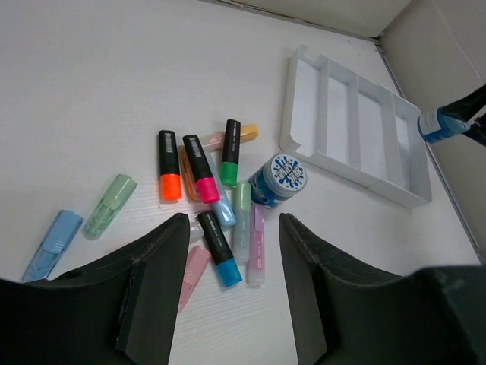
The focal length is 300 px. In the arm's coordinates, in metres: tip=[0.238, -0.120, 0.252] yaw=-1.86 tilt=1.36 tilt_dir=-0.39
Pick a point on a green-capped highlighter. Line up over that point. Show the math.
Green-capped highlighter: at (124, 185)
Where the gripper would land: (154, 283)
Offset right in the picture ≈ -0.053 m
Offset up in the picture ≈ 0.112 m
Picture right, in the arm's axes = (cos(yaw), sin(yaw)) = (cos(-1.86), sin(-1.86)) = (-0.285, -0.958)
Picture up, in the arm's axes = (-sin(yaw), cos(yaw)) = (0.958, -0.285)
Move = offset right * picture right + offset up * picture up = -0.053 * (-0.285, -0.958) + 0.112 * (0.958, -0.285) = (0.122, 0.019) m
New position = tip + move = (0.238, -0.120) + (0.122, 0.019) = (0.360, -0.101) m
Distance to move = sqrt(0.122^2 + 0.019^2) = 0.123 m
Already lined up (within 0.02 m)? 0.123 >= 0.02, so no
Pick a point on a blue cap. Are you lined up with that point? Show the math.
Blue cap: at (64, 227)
Where the gripper would land: (154, 283)
Offset right in the picture ≈ -0.105 m
Offset up in the picture ≈ 0.052 m
Picture right, in the arm's axes = (cos(yaw), sin(yaw)) = (cos(-1.86), sin(-1.86)) = (-0.285, -0.958)
Picture up, in the arm's axes = (-sin(yaw), cos(yaw)) = (0.958, -0.285)
Move = offset right * picture right + offset up * picture up = -0.105 * (-0.285, -0.958) + 0.052 * (0.958, -0.285) = (0.080, 0.086) m
New position = tip + move = (0.238, -0.120) + (0.080, 0.086) = (0.318, -0.034) m
Distance to move = sqrt(0.080^2 + 0.086^2) = 0.117 m
Lined up (within 0.02 m)? 0.117 >= 0.02, so no
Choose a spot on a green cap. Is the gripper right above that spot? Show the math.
Green cap: at (228, 174)
Where the gripper would land: (154, 283)
Offset right in the picture ≈ 0.086 m
Offset up in the picture ≈ 0.157 m
Picture right, in the arm's axes = (cos(yaw), sin(yaw)) = (cos(-1.86), sin(-1.86)) = (-0.285, -0.958)
Picture up, in the arm's axes = (-sin(yaw), cos(yaw)) = (0.958, -0.285)
Move = offset right * picture right + offset up * picture up = 0.086 * (-0.285, -0.958) + 0.157 * (0.958, -0.285) = (0.126, -0.127) m
New position = tip + move = (0.238, -0.120) + (0.126, -0.127) = (0.364, -0.247) m
Distance to move = sqrt(0.126^2 + (-0.127)^2) = 0.179 m
Lined up (within 0.02 m)? 0.179 >= 0.02, so no
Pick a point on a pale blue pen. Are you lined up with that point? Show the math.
Pale blue pen: at (223, 209)
Where the gripper would land: (154, 283)
Offset right in the picture ≈ 0.080 m
Offset up in the picture ≈ 0.101 m
Picture right, in the arm's axes = (cos(yaw), sin(yaw)) = (cos(-1.86), sin(-1.86)) = (-0.285, -0.958)
Picture up, in the arm's axes = (-sin(yaw), cos(yaw)) = (0.958, -0.285)
Move = offset right * picture right + offset up * picture up = 0.080 * (-0.285, -0.958) + 0.101 * (0.958, -0.285) = (0.074, -0.105) m
New position = tip + move = (0.238, -0.120) + (0.074, -0.105) = (0.312, -0.225) m
Distance to move = sqrt(0.074^2 + (-0.105)^2) = 0.128 m
Lined up (within 0.02 m)? 0.128 >= 0.02, so no
